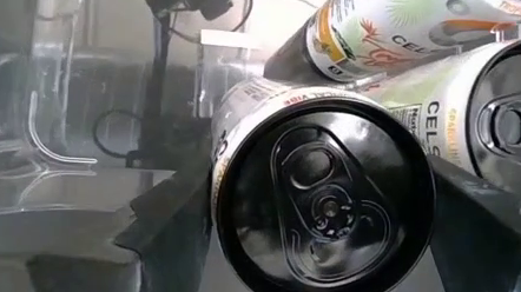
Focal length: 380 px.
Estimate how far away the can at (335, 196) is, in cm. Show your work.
True size ≈ 5.1 cm
Endpoints: (212, 194), (434, 198)
Size in the image = sqrt((434 - 212)^2 + (198 - 194)^2) = 222 px
Depth = focal length * true size / size in the image = 380 * 5.1 / 222 = 8.7 cm
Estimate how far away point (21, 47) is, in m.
0.230
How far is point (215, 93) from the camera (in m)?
0.251
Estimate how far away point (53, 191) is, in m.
0.227
